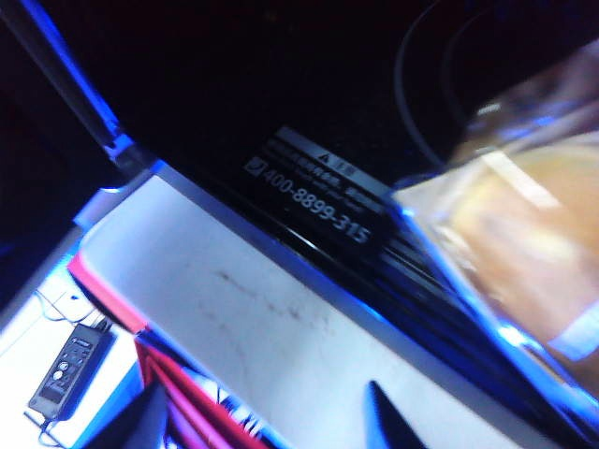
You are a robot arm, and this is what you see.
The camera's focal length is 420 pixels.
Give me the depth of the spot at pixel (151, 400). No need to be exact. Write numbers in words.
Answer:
Nine centimetres.
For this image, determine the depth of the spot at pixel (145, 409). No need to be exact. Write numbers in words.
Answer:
Eight centimetres.
